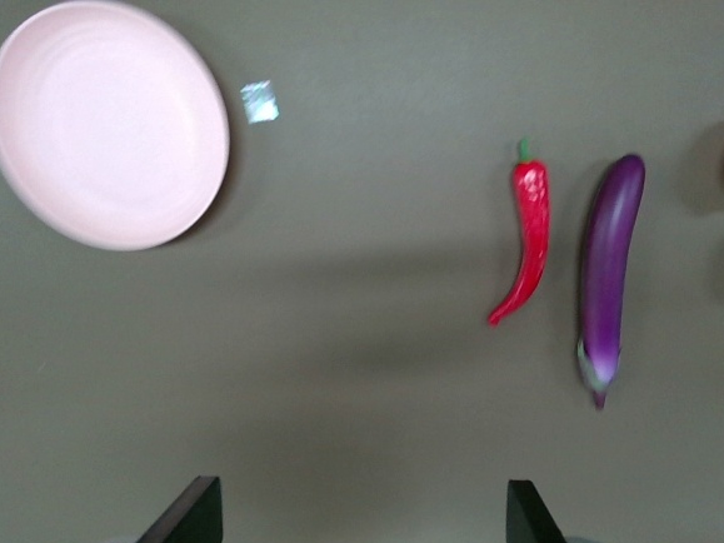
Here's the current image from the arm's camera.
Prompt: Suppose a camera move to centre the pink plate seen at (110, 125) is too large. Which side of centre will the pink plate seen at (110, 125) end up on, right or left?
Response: right

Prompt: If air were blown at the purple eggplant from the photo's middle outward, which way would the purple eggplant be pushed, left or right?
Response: right

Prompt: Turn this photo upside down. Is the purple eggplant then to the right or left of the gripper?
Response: left

